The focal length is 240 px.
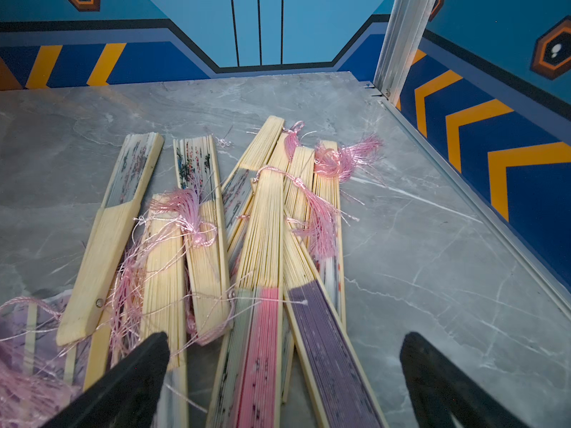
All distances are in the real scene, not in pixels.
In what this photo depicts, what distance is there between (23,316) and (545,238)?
459 mm

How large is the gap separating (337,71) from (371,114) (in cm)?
14.8

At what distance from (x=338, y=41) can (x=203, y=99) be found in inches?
9.59

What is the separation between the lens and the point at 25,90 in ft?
1.151

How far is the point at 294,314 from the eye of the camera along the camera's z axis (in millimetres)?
150

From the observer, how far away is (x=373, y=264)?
194 mm

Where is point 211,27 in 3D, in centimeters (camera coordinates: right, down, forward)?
(-11.0, -25.7, 35.1)

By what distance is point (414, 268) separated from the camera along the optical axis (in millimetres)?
193

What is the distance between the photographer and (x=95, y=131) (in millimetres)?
294

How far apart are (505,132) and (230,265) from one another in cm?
34.0

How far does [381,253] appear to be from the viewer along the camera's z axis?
0.201 meters

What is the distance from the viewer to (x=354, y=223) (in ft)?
0.718

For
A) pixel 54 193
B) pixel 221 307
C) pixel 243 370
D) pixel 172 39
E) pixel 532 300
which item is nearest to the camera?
pixel 243 370

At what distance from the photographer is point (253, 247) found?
0.167 m

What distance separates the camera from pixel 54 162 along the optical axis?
0.257 m

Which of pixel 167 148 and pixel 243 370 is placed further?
pixel 167 148

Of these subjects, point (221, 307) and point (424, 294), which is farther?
point (424, 294)

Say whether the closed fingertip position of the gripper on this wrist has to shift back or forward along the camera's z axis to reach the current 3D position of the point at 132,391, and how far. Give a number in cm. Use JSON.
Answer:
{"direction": "back", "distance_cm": 2.0}

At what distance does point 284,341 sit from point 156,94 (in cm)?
37.0

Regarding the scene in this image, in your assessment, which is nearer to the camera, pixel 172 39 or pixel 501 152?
pixel 501 152

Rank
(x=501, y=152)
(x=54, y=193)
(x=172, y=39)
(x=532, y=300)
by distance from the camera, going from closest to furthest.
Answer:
1. (x=532, y=300)
2. (x=54, y=193)
3. (x=501, y=152)
4. (x=172, y=39)

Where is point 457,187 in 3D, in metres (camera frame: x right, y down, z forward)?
(0.182, -0.027, 0.253)

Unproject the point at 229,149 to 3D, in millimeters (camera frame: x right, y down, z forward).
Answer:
(-66, -71, 280)

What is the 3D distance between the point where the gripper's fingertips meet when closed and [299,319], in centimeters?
5.4

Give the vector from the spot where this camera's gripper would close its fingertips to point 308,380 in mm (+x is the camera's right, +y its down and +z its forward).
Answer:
(12, 35, 36)

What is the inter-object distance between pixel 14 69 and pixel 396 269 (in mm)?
547

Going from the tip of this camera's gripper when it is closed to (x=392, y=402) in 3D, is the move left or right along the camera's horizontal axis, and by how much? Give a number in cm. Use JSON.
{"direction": "right", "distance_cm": 6.1}
